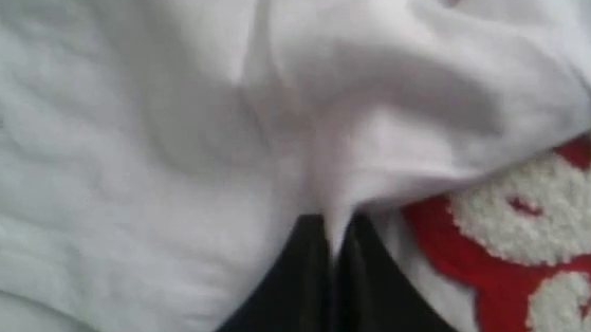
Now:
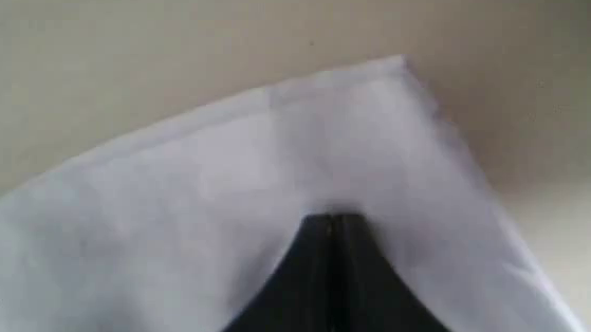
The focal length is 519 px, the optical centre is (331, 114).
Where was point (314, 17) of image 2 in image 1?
out of view
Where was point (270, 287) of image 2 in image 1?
on the gripper
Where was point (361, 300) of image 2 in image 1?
on the gripper
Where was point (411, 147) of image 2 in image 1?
out of view
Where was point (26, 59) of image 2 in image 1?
out of view
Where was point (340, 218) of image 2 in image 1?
on the gripper
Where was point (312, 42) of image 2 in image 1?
out of view
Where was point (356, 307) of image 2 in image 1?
on the gripper
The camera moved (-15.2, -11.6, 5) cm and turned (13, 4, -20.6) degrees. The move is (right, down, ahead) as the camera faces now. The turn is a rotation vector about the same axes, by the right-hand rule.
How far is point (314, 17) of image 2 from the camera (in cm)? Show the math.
Same point in image 1: out of view, so can't triangulate
Depth by eye ≈ 13.8 cm
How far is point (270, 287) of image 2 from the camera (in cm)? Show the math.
Same point in image 1: it moves with the camera, so can't triangulate
Depth by eye ≈ 8.5 cm
